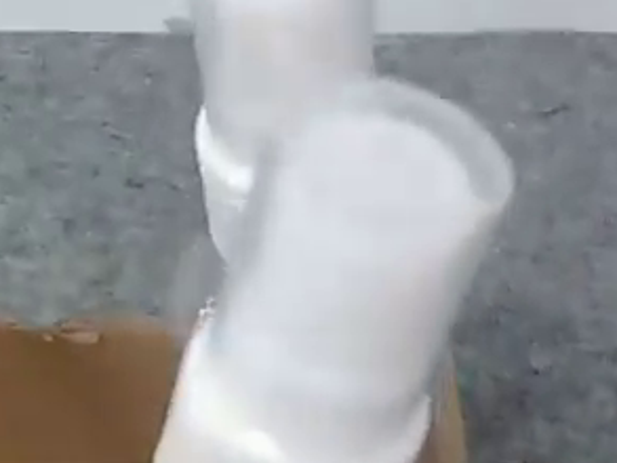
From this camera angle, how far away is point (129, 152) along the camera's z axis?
336 millimetres

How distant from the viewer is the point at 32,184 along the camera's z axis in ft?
1.079

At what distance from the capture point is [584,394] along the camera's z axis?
25.6cm

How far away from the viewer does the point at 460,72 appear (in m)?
0.343

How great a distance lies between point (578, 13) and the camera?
0.351 m

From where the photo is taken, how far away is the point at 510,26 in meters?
0.357

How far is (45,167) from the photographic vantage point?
0.333 metres

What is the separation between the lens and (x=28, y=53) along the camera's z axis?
363mm
